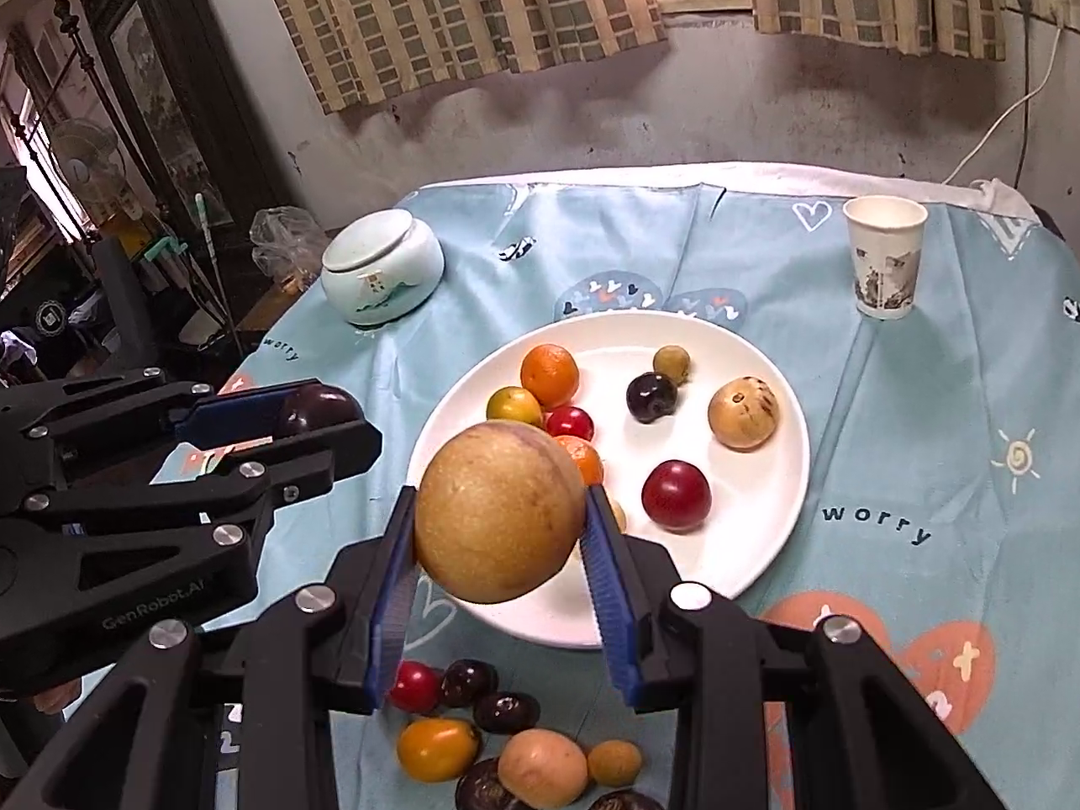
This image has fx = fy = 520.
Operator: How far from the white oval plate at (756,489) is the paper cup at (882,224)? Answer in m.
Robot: about 0.211 meters
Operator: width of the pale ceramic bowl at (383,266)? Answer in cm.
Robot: about 13.3 centimeters
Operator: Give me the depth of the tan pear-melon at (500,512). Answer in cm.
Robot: about 9.4 centimeters
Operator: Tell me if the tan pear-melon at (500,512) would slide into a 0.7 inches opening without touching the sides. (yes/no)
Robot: no
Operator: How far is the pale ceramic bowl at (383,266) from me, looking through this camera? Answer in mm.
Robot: about 497 millimeters
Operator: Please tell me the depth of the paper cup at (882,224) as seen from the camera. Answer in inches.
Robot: about 11.2 inches
